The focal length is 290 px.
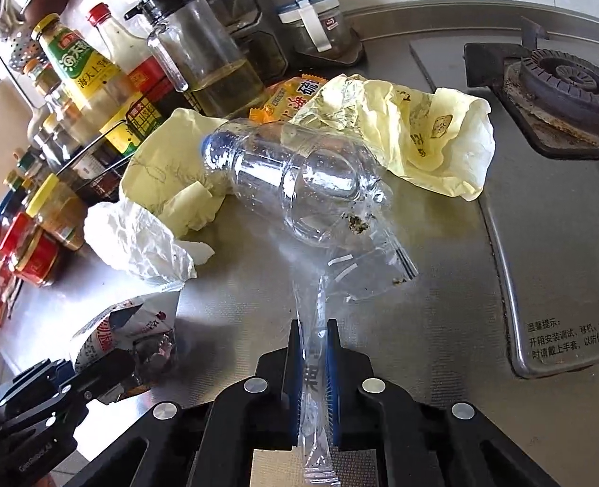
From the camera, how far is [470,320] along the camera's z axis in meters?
0.12

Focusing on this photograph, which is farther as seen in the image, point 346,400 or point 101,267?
point 101,267

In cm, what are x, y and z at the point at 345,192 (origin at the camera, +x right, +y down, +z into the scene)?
(2.1, -2.4, 13.2)

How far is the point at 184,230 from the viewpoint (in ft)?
0.66

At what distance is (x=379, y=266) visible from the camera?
14.5 cm

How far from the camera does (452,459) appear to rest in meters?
0.05

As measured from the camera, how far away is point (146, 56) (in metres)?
0.27

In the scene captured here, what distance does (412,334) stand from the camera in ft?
0.41

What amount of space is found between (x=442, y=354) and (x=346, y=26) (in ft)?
1.34

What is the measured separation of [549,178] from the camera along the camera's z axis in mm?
124

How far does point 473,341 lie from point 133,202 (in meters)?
0.22

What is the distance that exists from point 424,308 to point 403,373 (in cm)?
3.3

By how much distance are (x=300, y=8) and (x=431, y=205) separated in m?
0.30

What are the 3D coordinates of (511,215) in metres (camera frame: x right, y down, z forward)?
(0.111, -0.016, 0.124)

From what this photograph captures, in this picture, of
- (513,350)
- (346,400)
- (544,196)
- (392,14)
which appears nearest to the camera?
(346,400)

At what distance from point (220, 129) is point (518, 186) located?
0.676 ft

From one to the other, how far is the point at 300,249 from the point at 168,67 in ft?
0.73

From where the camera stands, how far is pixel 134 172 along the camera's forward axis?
0.21 m

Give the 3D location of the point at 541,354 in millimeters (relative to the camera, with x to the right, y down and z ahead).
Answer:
(100, 44, 83)

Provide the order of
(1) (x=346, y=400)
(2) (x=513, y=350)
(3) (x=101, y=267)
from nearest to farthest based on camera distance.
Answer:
(1) (x=346, y=400) < (2) (x=513, y=350) < (3) (x=101, y=267)

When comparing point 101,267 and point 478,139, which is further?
point 101,267

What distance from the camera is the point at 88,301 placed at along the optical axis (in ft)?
0.84

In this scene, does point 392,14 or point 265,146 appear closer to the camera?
point 265,146
